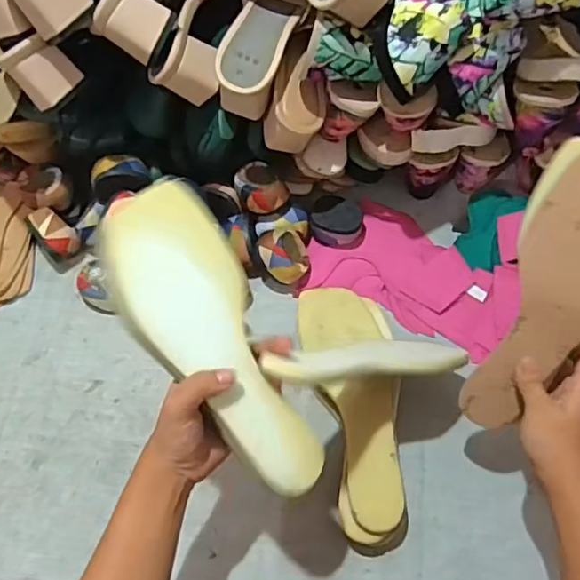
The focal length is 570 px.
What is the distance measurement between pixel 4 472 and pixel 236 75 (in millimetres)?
454

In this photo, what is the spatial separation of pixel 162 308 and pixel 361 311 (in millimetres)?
261

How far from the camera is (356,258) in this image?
670 millimetres

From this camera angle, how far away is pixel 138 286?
39.2cm

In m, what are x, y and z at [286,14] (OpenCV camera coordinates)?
(-0.003, -0.274, 0.572)

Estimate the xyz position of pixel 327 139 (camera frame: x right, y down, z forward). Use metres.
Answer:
(0.042, -0.168, 0.634)

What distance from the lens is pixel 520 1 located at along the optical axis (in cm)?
47.2

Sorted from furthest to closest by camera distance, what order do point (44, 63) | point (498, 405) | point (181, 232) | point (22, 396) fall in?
point (22, 396) → point (44, 63) → point (498, 405) → point (181, 232)

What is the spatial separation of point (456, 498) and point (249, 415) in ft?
0.847

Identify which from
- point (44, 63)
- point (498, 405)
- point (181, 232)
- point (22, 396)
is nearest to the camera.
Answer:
point (181, 232)

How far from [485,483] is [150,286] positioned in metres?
0.376

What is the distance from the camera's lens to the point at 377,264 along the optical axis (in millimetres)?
661

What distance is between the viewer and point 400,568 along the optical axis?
51.6cm

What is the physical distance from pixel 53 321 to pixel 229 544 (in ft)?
1.055

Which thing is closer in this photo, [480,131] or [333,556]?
[333,556]

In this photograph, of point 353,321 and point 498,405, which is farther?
point 353,321

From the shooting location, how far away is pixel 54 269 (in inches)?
27.27

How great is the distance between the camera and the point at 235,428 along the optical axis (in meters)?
0.407

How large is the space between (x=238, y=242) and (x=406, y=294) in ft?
0.653

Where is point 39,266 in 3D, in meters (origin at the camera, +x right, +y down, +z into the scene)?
(-0.300, -0.027, 0.696)

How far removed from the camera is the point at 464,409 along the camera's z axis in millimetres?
499

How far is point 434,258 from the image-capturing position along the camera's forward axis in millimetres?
653

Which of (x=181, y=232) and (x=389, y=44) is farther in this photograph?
(x=389, y=44)
